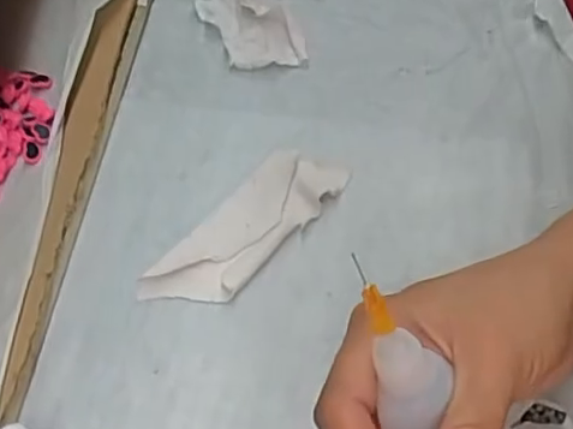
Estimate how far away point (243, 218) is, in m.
0.340
